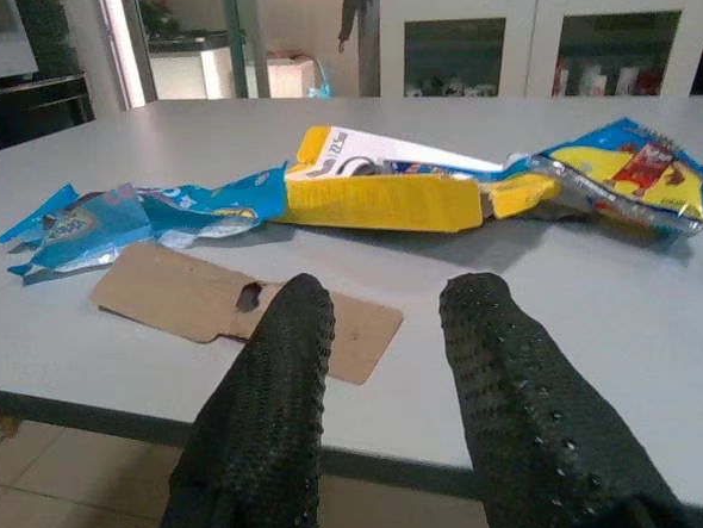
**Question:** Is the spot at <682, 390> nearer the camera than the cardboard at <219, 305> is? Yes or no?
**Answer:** yes

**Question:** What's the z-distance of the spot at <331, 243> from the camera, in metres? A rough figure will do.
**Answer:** approx. 0.29 m

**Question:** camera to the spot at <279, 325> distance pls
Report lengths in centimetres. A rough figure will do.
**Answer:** approx. 8 cm

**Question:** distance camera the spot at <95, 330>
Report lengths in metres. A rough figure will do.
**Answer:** approx. 0.22 m

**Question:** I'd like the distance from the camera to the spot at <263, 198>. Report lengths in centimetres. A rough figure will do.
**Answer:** approx. 31 cm

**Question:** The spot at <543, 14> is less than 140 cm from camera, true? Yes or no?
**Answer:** yes

